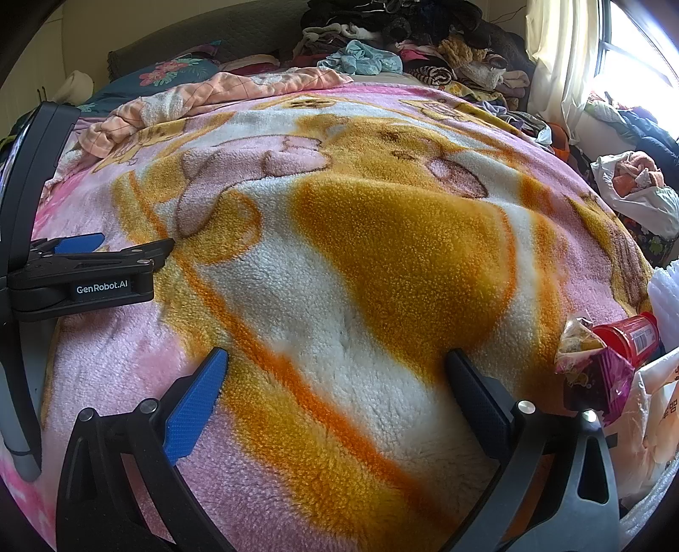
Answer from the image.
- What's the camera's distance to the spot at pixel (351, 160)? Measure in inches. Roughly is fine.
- 8in.
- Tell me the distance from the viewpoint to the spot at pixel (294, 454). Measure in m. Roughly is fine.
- 0.08m.
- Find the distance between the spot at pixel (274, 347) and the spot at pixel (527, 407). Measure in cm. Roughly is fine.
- 10cm.
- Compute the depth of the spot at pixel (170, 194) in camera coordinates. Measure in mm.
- 168mm.
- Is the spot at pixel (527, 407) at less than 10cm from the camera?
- Yep.
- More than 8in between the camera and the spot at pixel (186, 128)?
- Yep.
